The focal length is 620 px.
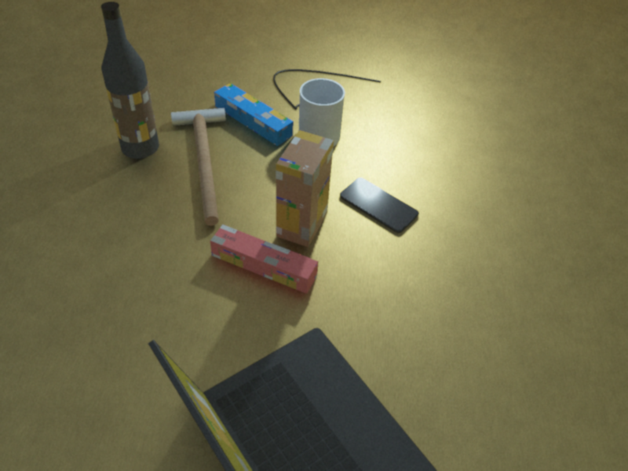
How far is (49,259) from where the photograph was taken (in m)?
1.046

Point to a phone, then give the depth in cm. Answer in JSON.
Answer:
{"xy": [379, 205], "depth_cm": 115.6}

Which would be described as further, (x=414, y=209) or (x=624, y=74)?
(x=624, y=74)

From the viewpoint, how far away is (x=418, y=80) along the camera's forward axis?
144.6 cm

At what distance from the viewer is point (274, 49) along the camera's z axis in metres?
1.507

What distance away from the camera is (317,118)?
120.8 centimetres

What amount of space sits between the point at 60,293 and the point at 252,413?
38.3cm

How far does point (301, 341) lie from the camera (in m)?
0.947

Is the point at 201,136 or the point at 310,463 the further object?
the point at 201,136

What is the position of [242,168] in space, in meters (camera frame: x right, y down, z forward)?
(-0.140, -0.132, 1.218)

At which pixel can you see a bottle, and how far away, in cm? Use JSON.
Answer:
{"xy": [127, 89], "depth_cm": 110.3}

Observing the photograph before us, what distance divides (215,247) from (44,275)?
0.285m

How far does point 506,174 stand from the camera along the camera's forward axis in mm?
1241

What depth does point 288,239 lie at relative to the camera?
1096mm

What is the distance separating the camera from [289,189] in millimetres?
1003

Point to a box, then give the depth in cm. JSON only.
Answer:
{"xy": [264, 258], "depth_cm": 101.7}

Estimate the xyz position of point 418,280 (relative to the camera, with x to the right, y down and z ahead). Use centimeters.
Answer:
(17.9, 7.7, 105.2)

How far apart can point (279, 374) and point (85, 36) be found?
1.045 metres

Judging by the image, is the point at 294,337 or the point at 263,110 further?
the point at 263,110

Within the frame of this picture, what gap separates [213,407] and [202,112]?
656 millimetres
